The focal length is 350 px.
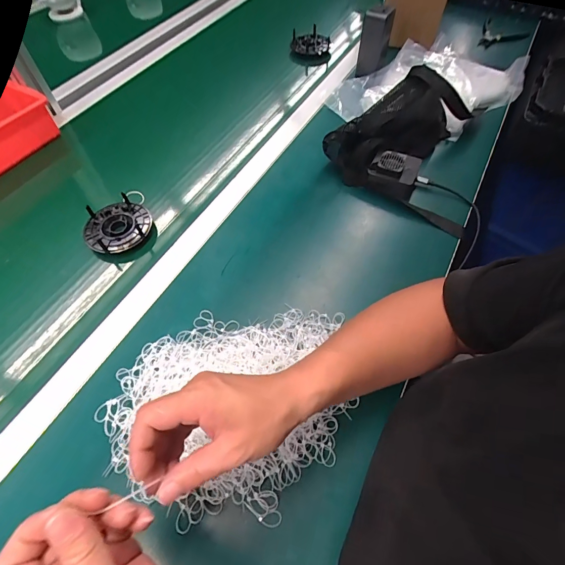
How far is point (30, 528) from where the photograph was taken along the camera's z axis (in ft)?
0.718

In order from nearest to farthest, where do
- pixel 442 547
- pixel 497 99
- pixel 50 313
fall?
pixel 442 547, pixel 50 313, pixel 497 99

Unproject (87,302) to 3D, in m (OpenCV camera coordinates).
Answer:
(-0.276, 0.029, 0.491)

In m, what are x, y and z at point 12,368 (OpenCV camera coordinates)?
(-0.342, 0.109, 0.440)

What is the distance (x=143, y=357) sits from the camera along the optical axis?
17.35 inches

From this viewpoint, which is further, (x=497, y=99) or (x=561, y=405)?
(x=497, y=99)

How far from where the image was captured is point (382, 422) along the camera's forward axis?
395 millimetres

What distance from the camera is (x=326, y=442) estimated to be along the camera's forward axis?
1.276ft

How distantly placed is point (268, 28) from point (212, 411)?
0.858 meters

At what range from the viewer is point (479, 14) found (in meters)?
0.716

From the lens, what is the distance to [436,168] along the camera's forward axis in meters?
0.697

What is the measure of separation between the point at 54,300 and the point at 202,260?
21.6 centimetres

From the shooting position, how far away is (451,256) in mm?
545

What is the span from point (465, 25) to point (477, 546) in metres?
0.890

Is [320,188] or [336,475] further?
[320,188]

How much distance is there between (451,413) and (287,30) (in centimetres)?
80.2

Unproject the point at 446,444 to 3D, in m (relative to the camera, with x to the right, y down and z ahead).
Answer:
(0.126, 0.124, 0.267)

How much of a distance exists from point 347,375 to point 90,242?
0.442 meters

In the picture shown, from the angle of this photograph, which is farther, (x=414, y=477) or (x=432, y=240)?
(x=432, y=240)

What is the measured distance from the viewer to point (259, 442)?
10.28 inches

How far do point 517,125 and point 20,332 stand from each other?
40.36 inches

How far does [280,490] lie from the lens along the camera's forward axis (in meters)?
0.367

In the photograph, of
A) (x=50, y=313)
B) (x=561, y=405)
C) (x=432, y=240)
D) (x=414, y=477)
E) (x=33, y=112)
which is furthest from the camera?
(x=33, y=112)
